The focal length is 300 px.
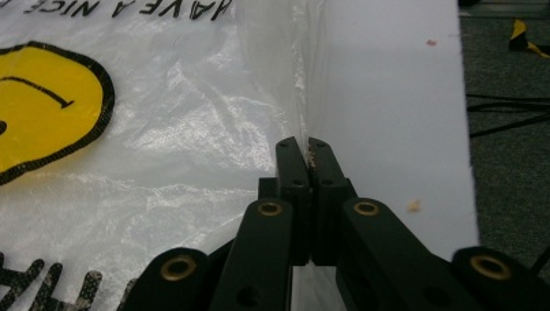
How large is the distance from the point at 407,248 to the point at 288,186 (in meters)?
0.034

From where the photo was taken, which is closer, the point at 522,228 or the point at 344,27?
the point at 344,27

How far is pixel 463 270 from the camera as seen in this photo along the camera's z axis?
57 millimetres

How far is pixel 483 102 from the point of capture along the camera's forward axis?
973 millimetres

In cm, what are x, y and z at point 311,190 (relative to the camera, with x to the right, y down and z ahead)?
(1.1, 1.0, 8.6)

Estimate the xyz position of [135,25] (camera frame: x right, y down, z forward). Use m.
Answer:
(-0.098, -0.091, 0.205)

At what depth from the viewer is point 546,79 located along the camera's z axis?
0.973m

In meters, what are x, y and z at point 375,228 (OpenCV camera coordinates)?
(0.023, 0.017, 0.067)

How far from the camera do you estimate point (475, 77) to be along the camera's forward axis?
39.55 inches

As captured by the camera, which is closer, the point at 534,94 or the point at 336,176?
the point at 336,176

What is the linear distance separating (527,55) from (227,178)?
130.1 centimetres

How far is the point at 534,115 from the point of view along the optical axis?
93.9 centimetres

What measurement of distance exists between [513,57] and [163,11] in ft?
4.082

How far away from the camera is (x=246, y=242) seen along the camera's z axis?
0.208ft

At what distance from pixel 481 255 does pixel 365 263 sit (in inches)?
0.90

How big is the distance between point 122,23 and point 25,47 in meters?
0.076

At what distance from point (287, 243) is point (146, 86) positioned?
16.0 centimetres

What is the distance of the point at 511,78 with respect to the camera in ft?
3.247

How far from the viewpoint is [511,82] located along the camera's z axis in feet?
3.223

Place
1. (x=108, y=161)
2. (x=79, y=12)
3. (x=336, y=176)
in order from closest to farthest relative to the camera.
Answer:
(x=336, y=176)
(x=108, y=161)
(x=79, y=12)

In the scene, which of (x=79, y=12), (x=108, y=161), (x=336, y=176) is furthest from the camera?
(x=79, y=12)

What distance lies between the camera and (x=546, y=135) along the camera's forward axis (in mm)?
914

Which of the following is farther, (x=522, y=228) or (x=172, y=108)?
(x=522, y=228)
